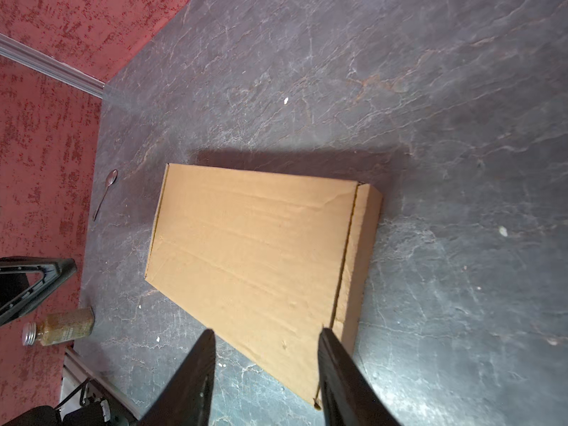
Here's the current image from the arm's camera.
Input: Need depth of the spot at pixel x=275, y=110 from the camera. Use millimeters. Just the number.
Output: 300
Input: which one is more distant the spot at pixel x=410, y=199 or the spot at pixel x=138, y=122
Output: spot at pixel x=138, y=122
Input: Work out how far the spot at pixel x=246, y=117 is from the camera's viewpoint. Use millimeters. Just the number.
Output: 327
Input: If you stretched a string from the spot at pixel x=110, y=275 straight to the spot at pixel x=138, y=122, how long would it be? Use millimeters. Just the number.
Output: 332
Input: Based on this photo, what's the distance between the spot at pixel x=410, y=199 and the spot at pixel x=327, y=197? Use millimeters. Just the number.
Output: 73
